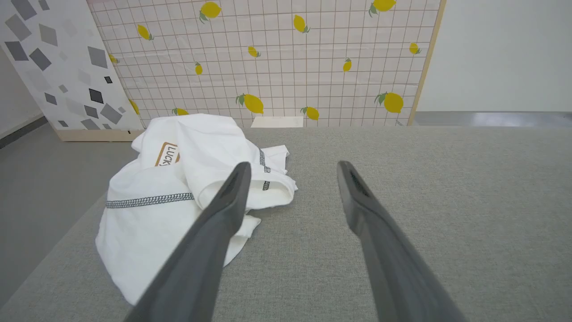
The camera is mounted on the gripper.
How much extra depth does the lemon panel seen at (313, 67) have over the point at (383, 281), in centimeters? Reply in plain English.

It's 78.2 centimetres deeper.

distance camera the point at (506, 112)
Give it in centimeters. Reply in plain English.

I'd estimate 105.1 centimetres.

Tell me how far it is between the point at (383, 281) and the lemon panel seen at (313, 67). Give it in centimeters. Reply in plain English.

About 86.8 centimetres, straight-line.

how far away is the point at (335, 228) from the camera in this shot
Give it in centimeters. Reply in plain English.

Roughly 24.8 centimetres.

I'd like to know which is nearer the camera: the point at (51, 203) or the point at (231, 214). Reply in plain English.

Should be the point at (231, 214).

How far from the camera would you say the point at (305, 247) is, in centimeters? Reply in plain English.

Roughly 23.4 centimetres from the viewpoint.

